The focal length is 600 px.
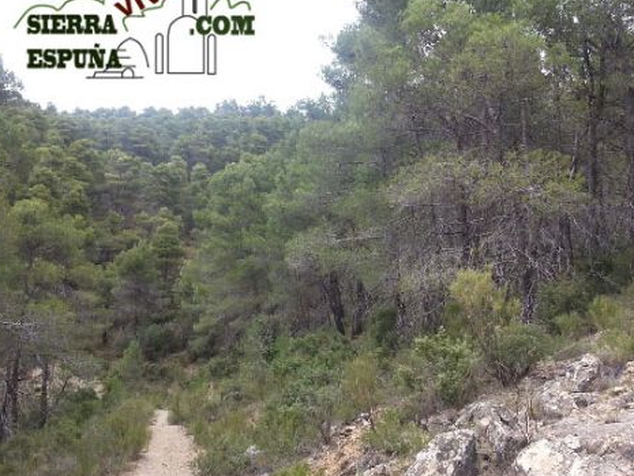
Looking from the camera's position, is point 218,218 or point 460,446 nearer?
point 460,446

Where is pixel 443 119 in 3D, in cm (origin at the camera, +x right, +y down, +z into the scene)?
(254, -238, 1202)

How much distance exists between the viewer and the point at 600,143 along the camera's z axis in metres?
13.7

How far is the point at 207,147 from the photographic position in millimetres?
53971

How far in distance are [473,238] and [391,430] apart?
5.17 meters

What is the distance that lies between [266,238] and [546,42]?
1138cm

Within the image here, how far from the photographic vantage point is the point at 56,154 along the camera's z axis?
3139 centimetres

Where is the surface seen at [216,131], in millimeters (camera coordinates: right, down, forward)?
(-10167, -10729, 60231)

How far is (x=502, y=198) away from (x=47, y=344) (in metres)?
9.73

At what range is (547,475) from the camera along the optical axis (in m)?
5.05

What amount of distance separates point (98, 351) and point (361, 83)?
2314 cm

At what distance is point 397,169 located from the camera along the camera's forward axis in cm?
1312

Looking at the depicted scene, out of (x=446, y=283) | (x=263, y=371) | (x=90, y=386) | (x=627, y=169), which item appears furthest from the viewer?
(x=90, y=386)

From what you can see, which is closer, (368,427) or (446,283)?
(368,427)

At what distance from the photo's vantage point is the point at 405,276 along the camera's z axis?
1076 cm

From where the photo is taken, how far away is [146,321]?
102 feet

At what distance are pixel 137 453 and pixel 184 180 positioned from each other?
36145 millimetres

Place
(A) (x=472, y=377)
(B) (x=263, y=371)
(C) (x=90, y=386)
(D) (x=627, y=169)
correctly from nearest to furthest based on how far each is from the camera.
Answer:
(A) (x=472, y=377) < (D) (x=627, y=169) < (B) (x=263, y=371) < (C) (x=90, y=386)

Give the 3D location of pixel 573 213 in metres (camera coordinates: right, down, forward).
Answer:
(4.50, -0.43, 10.59)

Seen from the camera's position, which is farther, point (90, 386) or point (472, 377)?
point (90, 386)

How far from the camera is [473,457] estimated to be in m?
5.80

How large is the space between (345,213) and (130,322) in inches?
814

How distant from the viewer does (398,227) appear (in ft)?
41.5
